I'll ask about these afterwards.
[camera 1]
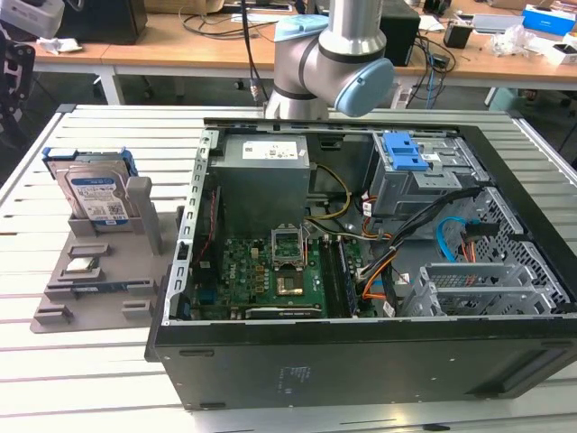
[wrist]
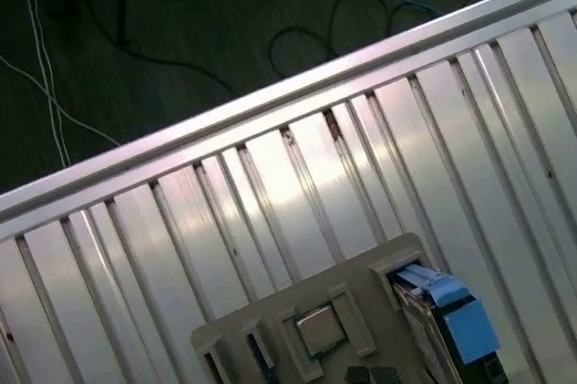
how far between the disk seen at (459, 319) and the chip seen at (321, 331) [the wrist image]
162 millimeters
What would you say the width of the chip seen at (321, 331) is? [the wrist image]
31 millimeters
